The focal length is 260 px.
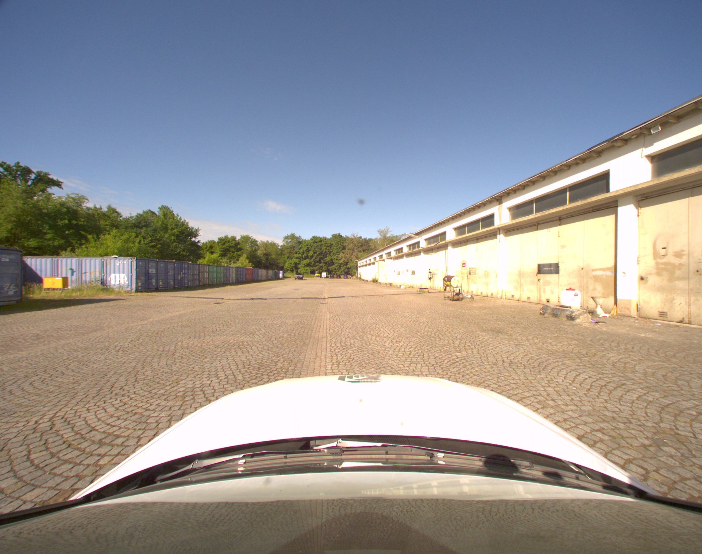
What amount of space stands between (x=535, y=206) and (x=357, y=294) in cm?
1246

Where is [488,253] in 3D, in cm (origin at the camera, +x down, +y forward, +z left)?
(-131, 1554, -786)

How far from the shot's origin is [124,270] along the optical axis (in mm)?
18993

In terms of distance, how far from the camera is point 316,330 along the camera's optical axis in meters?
7.30

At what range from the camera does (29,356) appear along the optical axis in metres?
4.91

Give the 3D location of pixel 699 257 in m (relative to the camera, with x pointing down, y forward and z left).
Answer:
(-0.46, 6.70, -8.76)

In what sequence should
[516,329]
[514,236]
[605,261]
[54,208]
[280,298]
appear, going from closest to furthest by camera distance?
[516,329], [605,261], [514,236], [280,298], [54,208]

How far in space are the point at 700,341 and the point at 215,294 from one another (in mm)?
22804

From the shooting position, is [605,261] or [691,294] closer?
[691,294]

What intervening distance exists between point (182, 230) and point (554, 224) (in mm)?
66720

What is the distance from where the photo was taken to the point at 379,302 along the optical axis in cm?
1406

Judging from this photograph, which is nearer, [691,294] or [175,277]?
[691,294]

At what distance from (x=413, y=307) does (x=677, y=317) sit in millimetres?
7674

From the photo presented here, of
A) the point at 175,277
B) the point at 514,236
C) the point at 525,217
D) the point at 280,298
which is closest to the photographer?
the point at 525,217

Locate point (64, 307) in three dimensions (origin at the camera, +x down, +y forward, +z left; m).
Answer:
(1.39, 11.47, 12.73)

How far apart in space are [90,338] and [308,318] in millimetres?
5549

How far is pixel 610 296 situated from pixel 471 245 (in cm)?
906

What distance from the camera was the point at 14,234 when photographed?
3416 centimetres

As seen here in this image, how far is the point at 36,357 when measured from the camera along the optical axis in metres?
4.93

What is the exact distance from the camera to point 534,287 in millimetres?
12104

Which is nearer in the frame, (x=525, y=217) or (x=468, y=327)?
(x=468, y=327)

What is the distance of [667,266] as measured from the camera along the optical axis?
7353 mm

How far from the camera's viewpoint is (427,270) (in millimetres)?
24988
